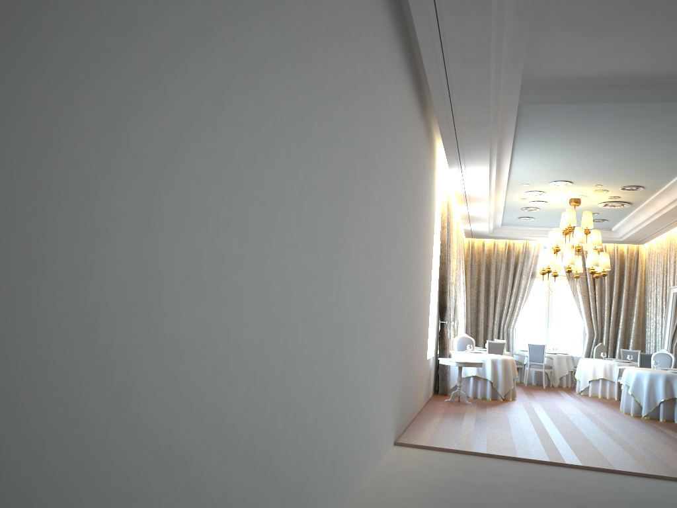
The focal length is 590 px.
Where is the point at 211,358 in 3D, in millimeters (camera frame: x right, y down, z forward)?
(-468, 383, 2157)

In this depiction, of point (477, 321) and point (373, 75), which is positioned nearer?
point (373, 75)

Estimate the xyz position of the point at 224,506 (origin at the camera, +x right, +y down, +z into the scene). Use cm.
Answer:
(-45, 100, 233)

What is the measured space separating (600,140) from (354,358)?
20.8 ft

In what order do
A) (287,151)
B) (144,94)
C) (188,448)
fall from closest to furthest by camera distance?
(144,94) < (188,448) < (287,151)

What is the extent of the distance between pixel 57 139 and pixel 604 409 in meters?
12.0

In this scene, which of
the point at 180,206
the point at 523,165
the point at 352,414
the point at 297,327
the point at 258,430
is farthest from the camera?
the point at 523,165

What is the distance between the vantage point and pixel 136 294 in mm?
1681

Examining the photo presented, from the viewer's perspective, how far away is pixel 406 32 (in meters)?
6.26

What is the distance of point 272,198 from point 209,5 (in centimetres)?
90

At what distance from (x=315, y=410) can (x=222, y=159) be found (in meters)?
1.90

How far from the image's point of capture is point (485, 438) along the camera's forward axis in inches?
290

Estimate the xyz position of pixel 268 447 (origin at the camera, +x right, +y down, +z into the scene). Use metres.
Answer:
(-0.33, 0.92, 2.78)

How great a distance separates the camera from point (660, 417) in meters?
10.3

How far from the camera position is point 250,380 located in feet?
8.31

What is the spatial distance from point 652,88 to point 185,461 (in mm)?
7453

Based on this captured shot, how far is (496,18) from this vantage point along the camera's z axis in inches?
205

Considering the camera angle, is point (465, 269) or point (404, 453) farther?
point (465, 269)

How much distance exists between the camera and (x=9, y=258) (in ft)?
4.04

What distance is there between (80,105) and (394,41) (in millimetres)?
4634

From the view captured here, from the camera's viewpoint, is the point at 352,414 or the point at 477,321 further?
the point at 477,321

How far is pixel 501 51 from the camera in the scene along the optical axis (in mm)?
5833

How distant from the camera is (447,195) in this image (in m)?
11.7
